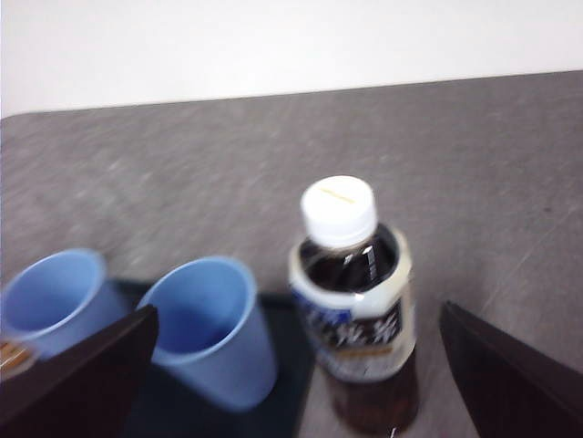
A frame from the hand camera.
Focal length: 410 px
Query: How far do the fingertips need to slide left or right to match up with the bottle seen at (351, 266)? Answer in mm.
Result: Right: 22 mm
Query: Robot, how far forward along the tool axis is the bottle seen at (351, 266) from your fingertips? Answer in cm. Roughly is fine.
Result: Around 6 cm
